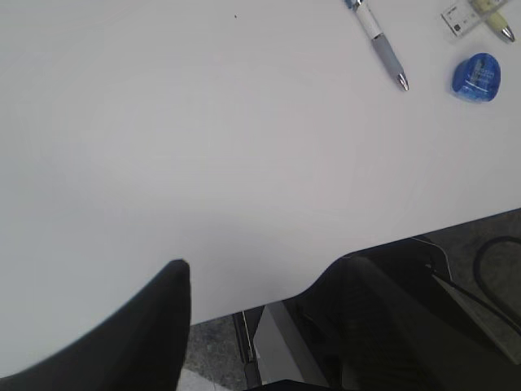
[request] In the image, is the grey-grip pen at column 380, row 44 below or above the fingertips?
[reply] In the image, the grey-grip pen at column 380, row 44 is above the fingertips.
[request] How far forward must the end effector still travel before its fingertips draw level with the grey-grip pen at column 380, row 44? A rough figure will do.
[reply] About 28 centimeters, forward only.
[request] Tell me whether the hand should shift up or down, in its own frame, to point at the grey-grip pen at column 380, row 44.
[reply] You'd move up.
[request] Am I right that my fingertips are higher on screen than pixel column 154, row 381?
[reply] Yes.
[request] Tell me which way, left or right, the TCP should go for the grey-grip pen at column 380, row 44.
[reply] Right for the grey-grip pen at column 380, row 44.
